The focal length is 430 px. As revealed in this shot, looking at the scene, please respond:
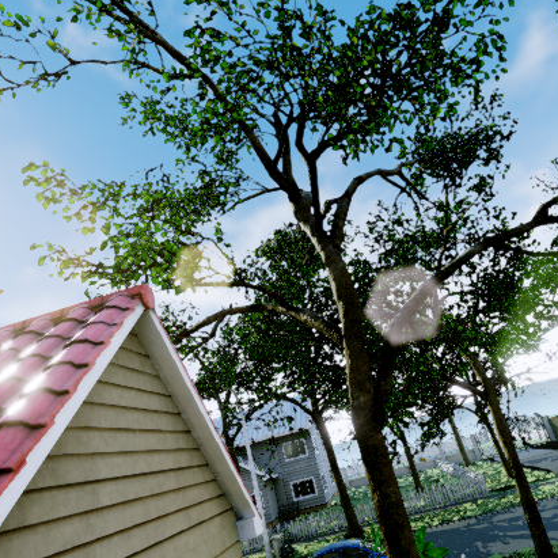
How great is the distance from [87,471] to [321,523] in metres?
27.0

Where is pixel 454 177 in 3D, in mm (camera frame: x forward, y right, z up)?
(12930, 5264, 3043)

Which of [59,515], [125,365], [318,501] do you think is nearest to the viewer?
[59,515]

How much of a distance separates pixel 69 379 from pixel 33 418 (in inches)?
21.7

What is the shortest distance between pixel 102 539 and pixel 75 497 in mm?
549

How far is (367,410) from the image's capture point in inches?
253

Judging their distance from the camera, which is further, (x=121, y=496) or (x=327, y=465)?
(x=327, y=465)

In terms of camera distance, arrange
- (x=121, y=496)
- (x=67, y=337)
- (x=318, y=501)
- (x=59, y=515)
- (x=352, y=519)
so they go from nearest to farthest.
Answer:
(x=59, y=515), (x=121, y=496), (x=67, y=337), (x=352, y=519), (x=318, y=501)

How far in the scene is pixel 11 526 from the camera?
316cm

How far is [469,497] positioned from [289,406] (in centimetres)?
1874

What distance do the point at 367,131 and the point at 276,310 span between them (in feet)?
13.2

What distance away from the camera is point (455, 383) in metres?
13.7

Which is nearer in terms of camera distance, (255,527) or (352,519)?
(255,527)

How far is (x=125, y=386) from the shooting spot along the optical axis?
5262 millimetres

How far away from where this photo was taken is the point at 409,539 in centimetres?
586

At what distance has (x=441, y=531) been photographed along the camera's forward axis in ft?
61.2

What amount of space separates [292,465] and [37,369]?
34.3 m

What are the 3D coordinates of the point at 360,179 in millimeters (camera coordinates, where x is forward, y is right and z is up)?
(9533, 1802, 2170)

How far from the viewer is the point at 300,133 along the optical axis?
7.53 m

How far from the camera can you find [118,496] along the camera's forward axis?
14.7ft

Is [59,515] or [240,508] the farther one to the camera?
[240,508]

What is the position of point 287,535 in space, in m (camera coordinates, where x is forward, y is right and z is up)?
(24.89, 0.50, -14.87)

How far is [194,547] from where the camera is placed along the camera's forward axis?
569 centimetres
